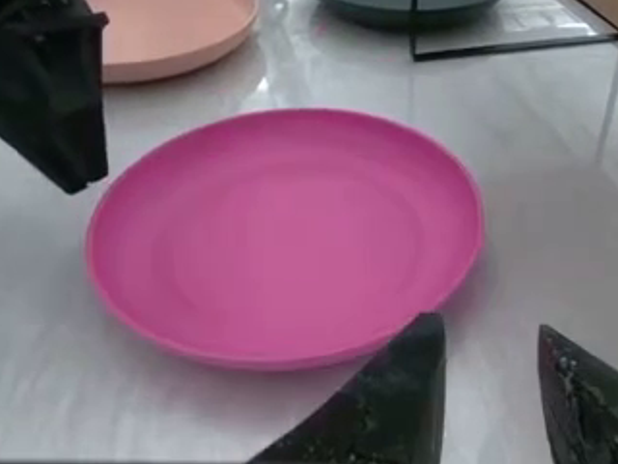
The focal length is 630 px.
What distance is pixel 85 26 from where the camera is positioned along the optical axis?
0.313 m

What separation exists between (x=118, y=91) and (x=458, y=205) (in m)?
0.276

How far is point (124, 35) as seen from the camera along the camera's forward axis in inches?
21.32

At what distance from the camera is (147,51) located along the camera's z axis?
1.703 feet

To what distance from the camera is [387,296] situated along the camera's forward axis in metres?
0.308

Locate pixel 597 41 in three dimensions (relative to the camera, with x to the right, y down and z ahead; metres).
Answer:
(0.249, -0.165, 0.500)

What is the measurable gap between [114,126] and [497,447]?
329 mm

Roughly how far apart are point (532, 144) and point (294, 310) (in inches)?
8.19

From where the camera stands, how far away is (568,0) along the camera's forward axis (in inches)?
22.47

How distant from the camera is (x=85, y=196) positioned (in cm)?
39.1

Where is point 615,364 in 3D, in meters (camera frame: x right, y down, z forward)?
(0.142, 0.062, 0.268)

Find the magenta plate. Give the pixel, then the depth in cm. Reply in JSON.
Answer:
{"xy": [284, 234], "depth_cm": 34.7}

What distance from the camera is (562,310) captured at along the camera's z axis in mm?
294

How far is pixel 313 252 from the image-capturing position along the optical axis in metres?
0.336

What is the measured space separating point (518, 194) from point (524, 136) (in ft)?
0.212

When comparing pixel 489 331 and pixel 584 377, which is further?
pixel 489 331

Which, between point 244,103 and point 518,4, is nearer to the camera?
point 244,103

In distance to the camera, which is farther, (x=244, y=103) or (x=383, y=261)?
(x=244, y=103)
